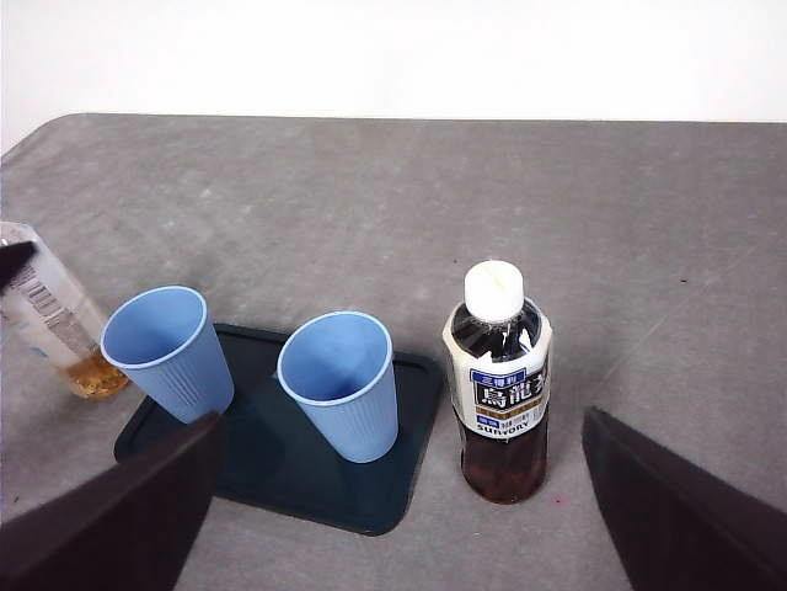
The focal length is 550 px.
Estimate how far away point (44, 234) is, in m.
0.731
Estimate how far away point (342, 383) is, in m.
0.461
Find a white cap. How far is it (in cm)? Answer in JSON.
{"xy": [493, 282], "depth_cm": 28.6}
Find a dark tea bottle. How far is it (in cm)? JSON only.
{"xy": [496, 333], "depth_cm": 29.6}
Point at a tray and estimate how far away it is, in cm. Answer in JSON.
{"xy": [279, 468], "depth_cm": 45.3}
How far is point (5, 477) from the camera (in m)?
0.486
